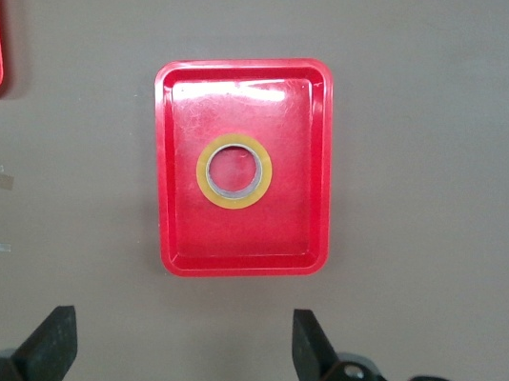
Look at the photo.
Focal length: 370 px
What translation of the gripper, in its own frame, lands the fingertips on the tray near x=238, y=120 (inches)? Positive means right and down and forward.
(2.2, -4.3, 17.0)

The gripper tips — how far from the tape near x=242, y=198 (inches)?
15.3

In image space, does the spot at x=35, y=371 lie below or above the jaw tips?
Below.

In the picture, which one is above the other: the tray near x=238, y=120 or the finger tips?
The tray near x=238, y=120.

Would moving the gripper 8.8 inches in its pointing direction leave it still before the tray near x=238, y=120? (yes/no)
Yes.

